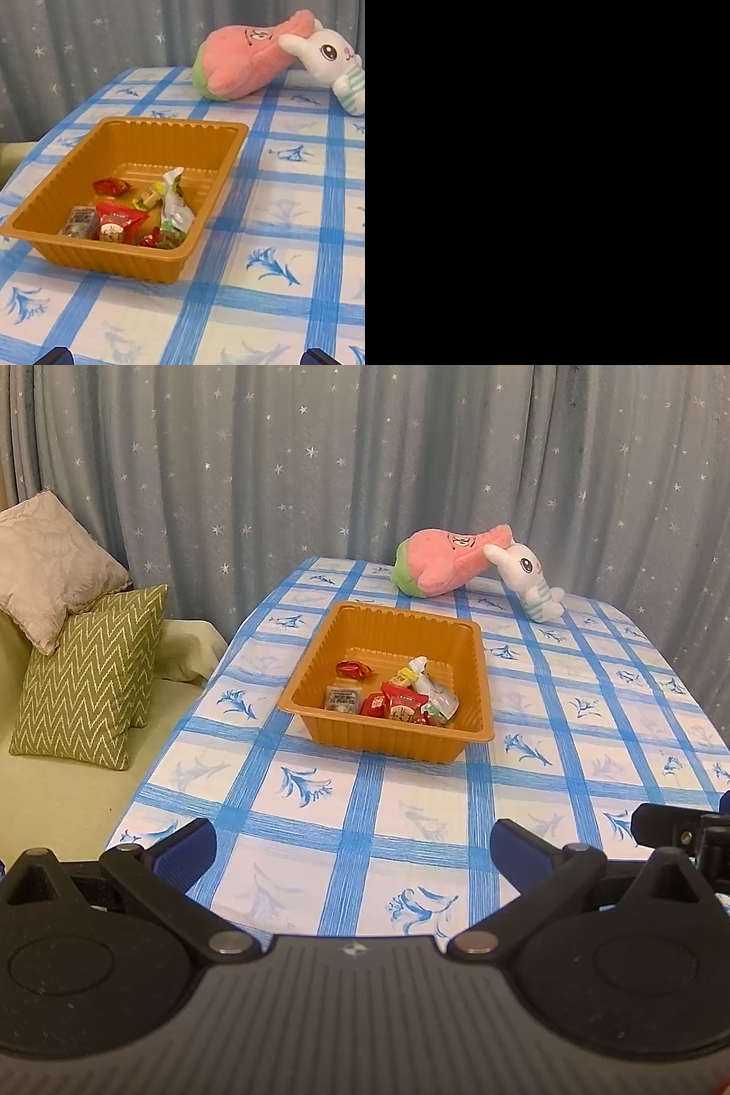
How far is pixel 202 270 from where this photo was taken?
0.453 m

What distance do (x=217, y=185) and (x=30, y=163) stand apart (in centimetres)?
35.8

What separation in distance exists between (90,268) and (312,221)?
0.260m

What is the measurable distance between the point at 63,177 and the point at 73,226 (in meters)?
0.071

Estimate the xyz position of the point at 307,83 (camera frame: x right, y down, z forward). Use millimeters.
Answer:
(253, -209, 873)

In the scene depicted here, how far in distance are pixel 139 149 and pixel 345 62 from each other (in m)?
0.368

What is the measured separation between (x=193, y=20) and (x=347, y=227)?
683mm

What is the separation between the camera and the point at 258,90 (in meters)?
0.844

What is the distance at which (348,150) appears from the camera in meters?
0.625

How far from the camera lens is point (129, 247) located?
1.302ft

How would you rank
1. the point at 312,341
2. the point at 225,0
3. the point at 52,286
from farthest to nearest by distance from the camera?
the point at 225,0 → the point at 52,286 → the point at 312,341

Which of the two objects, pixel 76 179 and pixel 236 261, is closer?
pixel 236 261

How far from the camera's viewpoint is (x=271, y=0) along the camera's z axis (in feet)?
3.227

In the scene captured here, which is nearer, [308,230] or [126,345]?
[126,345]

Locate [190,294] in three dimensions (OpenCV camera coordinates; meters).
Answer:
(0.008, 0.110, 0.427)

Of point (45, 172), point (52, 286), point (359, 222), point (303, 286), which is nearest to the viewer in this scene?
point (303, 286)

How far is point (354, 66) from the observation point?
0.696 m

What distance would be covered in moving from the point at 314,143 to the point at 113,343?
1.405 ft

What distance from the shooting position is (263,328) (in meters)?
0.381

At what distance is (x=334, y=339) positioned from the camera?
0.359 meters

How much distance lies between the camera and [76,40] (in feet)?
3.620

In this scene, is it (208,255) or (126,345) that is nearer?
(126,345)

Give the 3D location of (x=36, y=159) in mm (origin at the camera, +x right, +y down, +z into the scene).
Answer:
(-238, -43, 701)
